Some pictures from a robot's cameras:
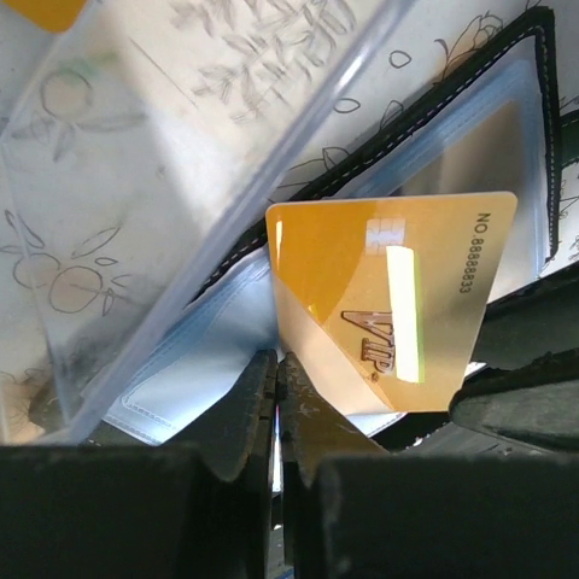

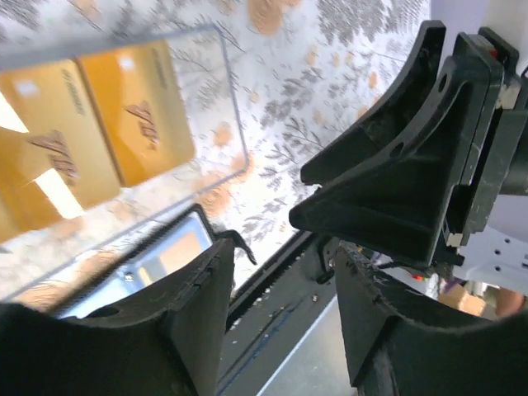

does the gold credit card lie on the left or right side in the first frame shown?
right

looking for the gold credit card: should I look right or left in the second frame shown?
left

